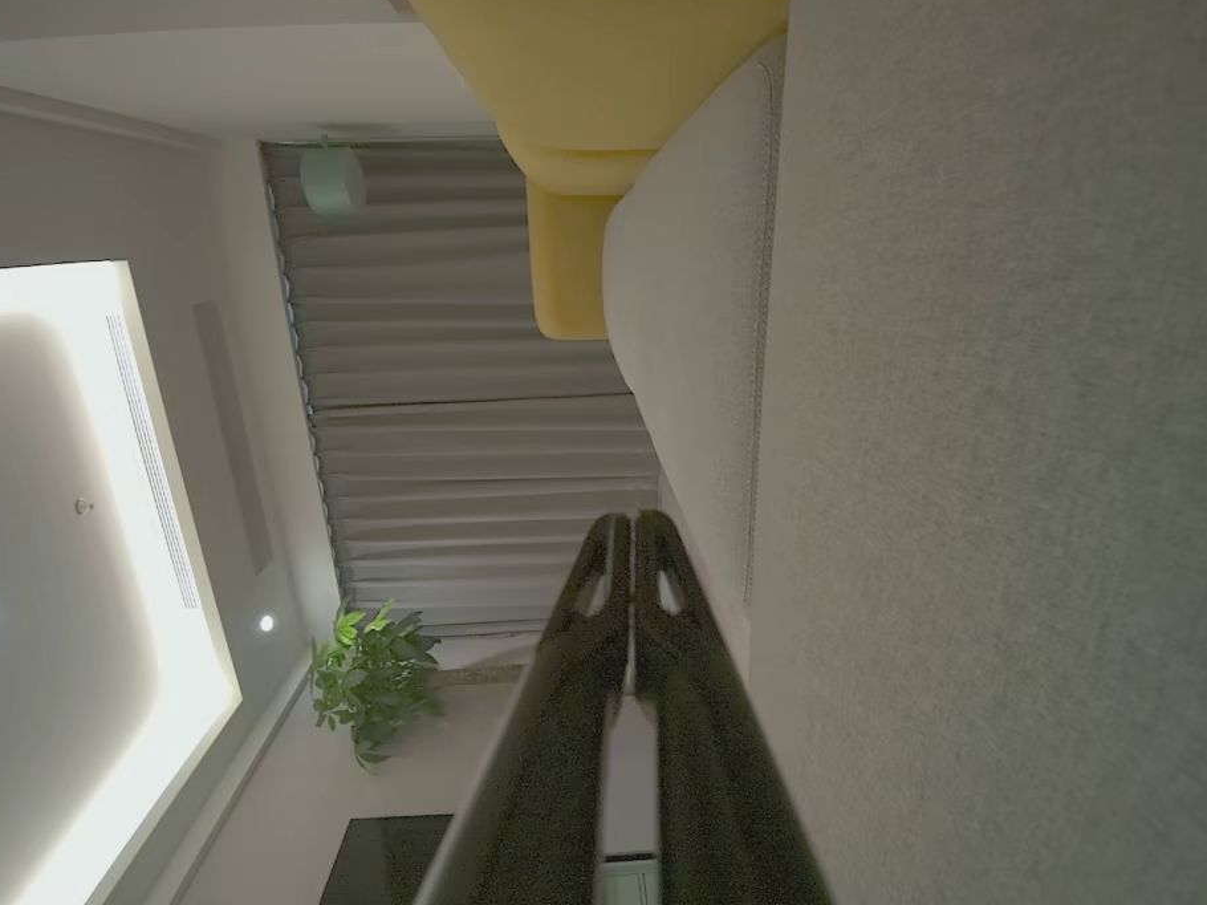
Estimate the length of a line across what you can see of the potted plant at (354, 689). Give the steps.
Actual span ≈ 68.7 cm
Opposite edges: (315, 724), (421, 631)
Span in the image = sqrt((421 - 315)^2 + (724 - 631)^2) = 141 px
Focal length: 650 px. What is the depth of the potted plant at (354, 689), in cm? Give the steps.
Depth = focal length * actual span / span in the image = 650 * 68.7 / 141 = 316.7 cm
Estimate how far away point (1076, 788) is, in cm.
14.7
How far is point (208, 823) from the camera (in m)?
2.909
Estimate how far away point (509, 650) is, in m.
4.114
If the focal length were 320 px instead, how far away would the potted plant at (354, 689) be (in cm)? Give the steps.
Depth = focal length * actual span / span in the image = 320 * 68.7 / 141 = 155.9 cm
